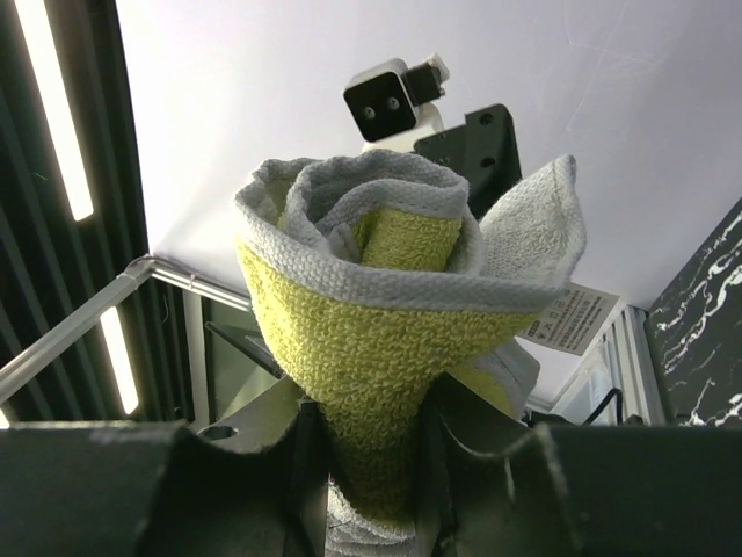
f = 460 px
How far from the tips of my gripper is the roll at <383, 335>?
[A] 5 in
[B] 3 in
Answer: B
